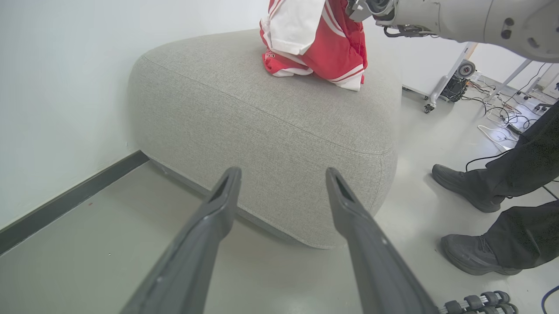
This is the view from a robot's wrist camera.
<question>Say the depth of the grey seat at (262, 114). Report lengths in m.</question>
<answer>Approx. 0.347 metres</answer>
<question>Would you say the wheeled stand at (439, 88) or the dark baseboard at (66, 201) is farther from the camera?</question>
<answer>The wheeled stand</answer>
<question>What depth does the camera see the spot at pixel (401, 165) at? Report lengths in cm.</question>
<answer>Approx. 91.3 centimetres</answer>
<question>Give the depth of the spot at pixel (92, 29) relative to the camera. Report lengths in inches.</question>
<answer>Approx. 14.2 inches</answer>
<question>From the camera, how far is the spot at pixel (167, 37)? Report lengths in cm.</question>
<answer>Approx. 50.6 centimetres</answer>
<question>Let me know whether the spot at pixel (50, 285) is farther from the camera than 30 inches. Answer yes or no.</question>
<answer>No</answer>
